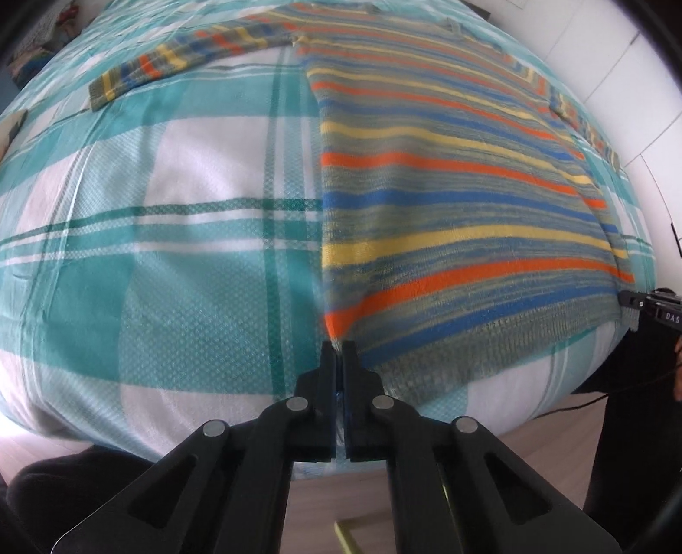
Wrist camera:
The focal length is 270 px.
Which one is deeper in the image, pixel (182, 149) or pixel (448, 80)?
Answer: Pixel (448, 80) sits farther back.
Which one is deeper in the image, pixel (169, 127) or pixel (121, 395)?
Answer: Pixel (169, 127) sits farther back.
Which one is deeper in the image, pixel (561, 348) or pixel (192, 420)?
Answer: Pixel (561, 348) sits farther back.
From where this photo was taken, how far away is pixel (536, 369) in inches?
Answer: That's 5.0 in.
